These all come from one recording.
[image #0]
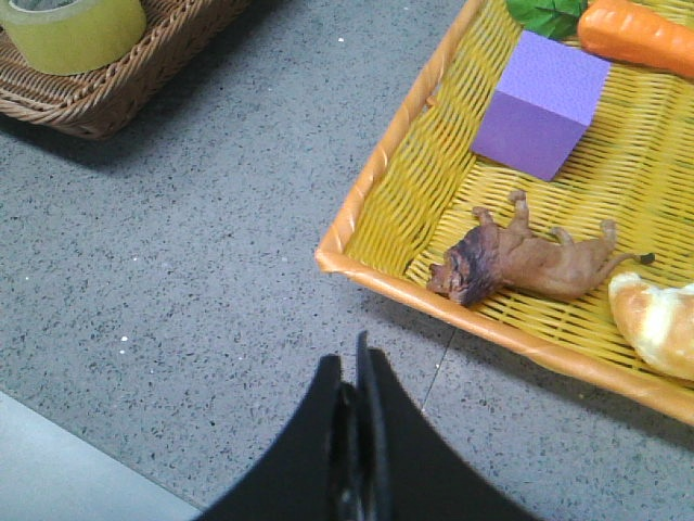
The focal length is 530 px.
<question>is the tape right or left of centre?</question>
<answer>Left</answer>
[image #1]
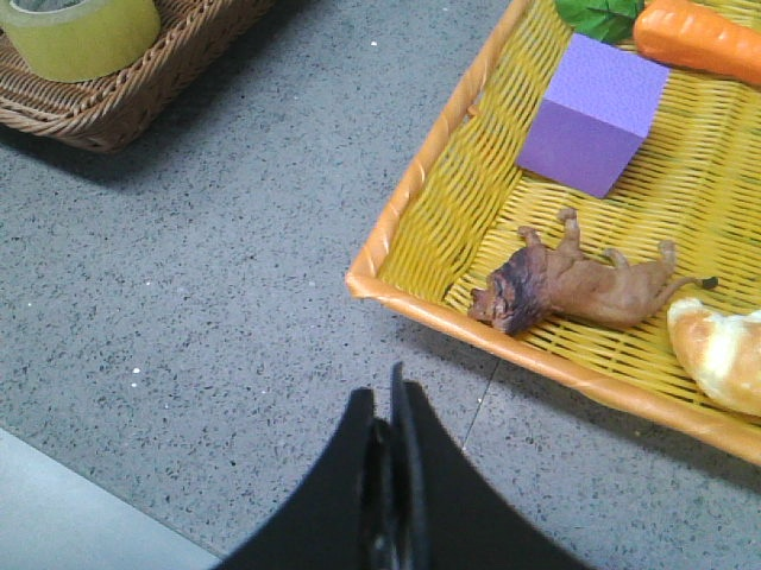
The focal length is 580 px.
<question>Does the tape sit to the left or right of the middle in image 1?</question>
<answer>Left</answer>
